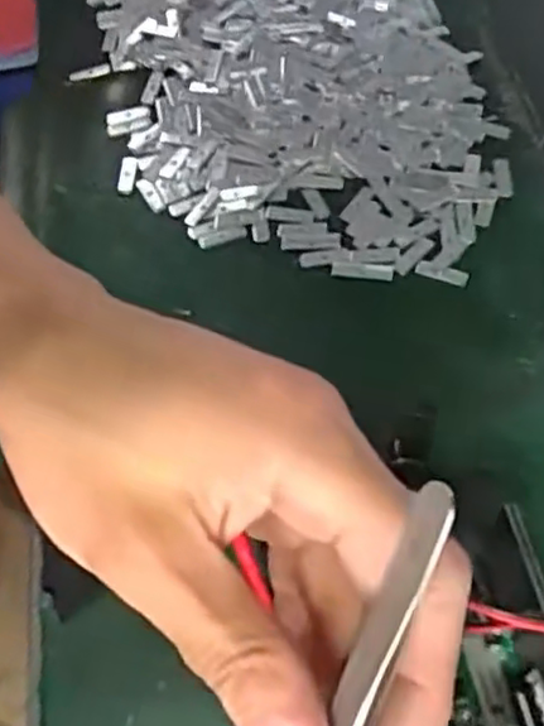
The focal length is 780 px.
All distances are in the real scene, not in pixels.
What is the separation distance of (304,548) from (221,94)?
0.316 meters

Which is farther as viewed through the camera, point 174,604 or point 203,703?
point 203,703

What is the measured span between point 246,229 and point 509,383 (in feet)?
0.498

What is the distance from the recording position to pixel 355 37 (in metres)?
0.449

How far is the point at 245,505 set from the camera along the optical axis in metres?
0.176

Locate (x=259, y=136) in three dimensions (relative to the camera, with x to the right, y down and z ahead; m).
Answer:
(-0.007, -0.127, 0.426)

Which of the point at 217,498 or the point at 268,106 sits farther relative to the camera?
the point at 268,106

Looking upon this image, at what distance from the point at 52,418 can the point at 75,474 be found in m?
0.013

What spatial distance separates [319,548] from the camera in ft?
0.647

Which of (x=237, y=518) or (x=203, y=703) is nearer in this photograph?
(x=237, y=518)

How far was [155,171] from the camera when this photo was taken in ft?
1.392

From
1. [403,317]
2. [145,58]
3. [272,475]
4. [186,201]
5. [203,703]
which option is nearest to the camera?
[272,475]

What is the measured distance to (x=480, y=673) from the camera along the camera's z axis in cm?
29.5

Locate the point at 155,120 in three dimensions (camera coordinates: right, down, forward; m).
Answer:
(-0.067, -0.140, 0.437)

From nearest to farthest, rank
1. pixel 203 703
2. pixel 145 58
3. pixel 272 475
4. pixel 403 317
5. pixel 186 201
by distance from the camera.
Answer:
pixel 272 475 → pixel 203 703 → pixel 403 317 → pixel 186 201 → pixel 145 58

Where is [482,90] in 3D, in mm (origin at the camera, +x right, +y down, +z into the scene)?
(121, -156, 429)

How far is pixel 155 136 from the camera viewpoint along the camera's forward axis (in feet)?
1.419

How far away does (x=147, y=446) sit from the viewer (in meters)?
0.173

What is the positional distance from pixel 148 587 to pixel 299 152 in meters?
0.298

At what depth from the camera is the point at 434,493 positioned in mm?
159

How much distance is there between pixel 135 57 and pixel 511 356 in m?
0.284

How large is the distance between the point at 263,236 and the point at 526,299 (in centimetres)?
13.6

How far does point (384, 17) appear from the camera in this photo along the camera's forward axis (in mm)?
459
